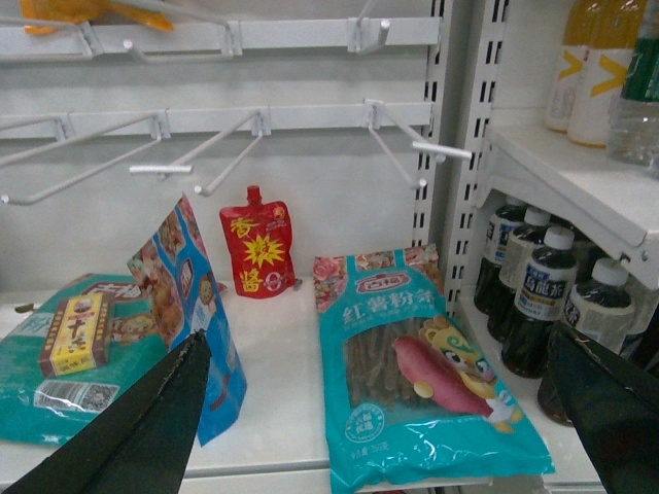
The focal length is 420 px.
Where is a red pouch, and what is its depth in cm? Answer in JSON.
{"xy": [258, 252], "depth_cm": 60.7}
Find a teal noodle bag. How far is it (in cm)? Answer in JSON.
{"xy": [417, 364], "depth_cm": 44.3}
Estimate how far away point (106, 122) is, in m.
0.532
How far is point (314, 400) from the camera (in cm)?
46.1
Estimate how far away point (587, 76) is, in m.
0.450
